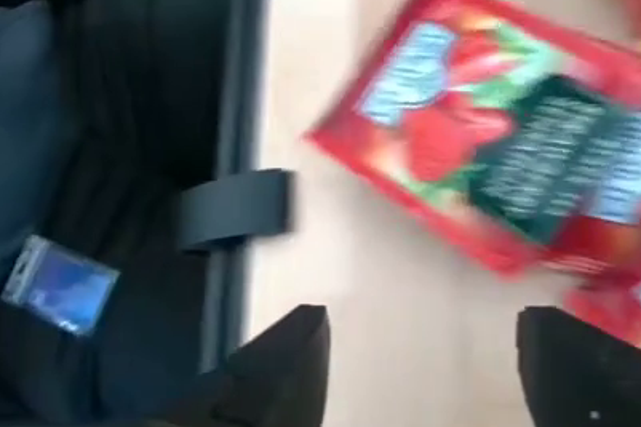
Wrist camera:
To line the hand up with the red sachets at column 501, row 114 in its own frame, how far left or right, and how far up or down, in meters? 0.025 to the right, 0.035 up
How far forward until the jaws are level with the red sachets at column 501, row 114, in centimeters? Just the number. 5.3
